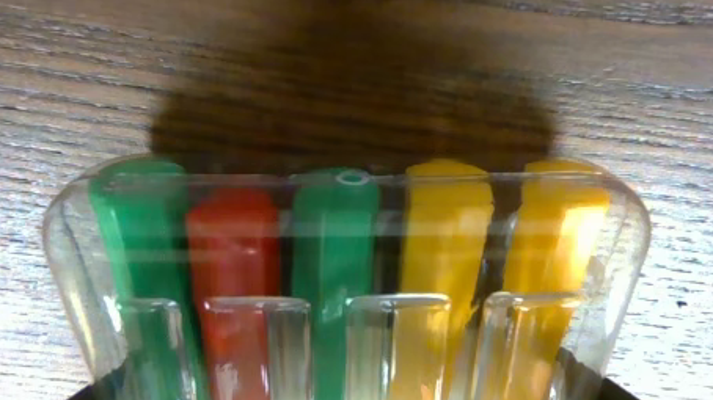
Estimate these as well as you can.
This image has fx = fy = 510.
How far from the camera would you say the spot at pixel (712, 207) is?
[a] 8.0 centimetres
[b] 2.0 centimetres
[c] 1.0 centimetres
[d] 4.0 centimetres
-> [a]
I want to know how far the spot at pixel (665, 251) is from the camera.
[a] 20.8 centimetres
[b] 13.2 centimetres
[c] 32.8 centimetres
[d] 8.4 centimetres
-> [d]
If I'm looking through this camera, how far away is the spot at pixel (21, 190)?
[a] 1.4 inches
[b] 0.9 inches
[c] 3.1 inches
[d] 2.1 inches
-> [c]
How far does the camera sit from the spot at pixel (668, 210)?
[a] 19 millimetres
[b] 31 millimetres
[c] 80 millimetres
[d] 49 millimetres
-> [c]
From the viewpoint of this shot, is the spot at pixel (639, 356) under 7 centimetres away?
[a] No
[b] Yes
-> [a]
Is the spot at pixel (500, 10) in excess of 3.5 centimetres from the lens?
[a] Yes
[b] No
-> [a]
